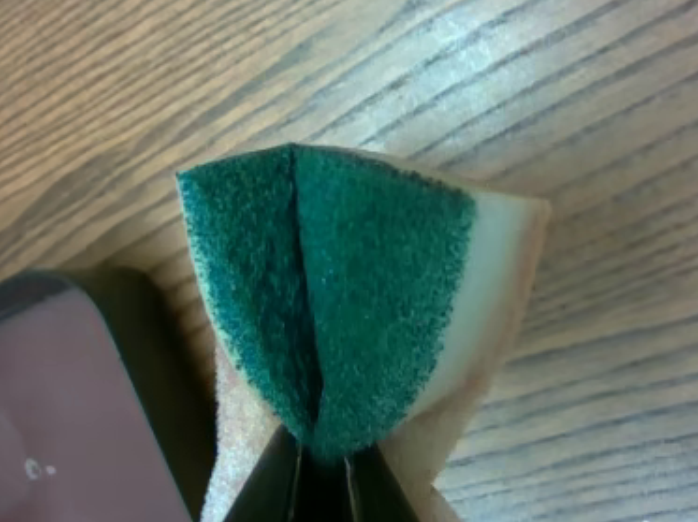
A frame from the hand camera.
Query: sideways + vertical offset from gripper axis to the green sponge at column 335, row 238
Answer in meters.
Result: right: 0.002, up: 0.035
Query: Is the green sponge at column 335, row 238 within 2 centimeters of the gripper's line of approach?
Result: Nope
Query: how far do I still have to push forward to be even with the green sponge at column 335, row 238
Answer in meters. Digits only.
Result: 0.006
